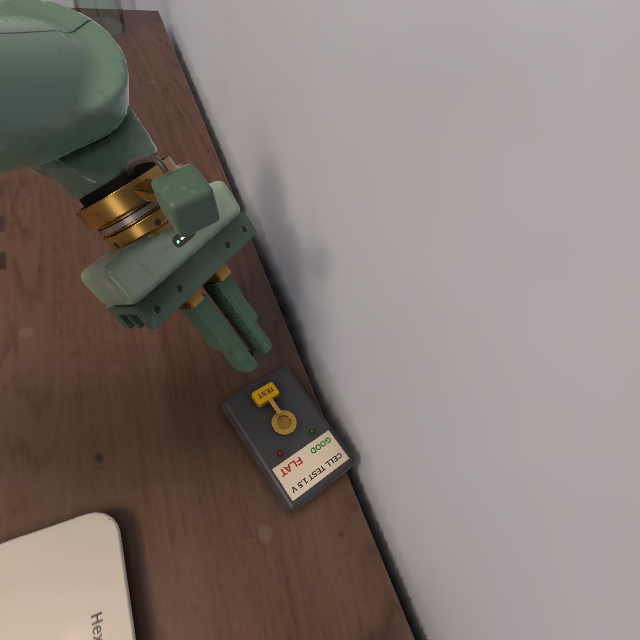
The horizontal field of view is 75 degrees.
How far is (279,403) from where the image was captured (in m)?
0.38

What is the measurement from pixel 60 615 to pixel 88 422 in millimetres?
138

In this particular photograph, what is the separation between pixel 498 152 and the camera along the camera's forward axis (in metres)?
0.17

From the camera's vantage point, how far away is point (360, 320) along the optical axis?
31.8 centimetres

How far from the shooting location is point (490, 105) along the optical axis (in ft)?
0.54

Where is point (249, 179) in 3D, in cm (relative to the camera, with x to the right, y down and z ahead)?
(-8.8, -17.5, 51.8)

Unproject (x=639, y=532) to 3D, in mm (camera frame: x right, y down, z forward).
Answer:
(114, 76, 148)

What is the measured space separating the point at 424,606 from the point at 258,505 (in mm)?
151

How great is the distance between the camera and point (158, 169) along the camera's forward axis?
0.825 ft

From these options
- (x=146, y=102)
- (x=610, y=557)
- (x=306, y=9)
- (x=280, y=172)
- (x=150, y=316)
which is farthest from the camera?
(x=146, y=102)

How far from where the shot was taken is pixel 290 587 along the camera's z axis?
31.8 centimetres

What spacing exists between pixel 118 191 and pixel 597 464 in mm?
269

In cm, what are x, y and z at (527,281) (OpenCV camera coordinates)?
(8.4, -1.6, 16.8)

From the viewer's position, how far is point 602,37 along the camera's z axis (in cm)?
12.4

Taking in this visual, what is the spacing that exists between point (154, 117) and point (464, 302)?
57.8 cm

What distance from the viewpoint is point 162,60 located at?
0.69 m

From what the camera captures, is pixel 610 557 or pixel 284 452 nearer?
pixel 610 557

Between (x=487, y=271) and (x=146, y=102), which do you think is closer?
(x=487, y=271)

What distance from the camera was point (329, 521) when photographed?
0.35 metres

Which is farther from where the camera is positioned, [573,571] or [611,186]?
[573,571]

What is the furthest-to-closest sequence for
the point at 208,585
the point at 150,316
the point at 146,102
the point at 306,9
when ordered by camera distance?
the point at 146,102 → the point at 208,585 → the point at 306,9 → the point at 150,316

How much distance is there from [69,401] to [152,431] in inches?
3.05

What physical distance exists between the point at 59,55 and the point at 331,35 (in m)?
0.16
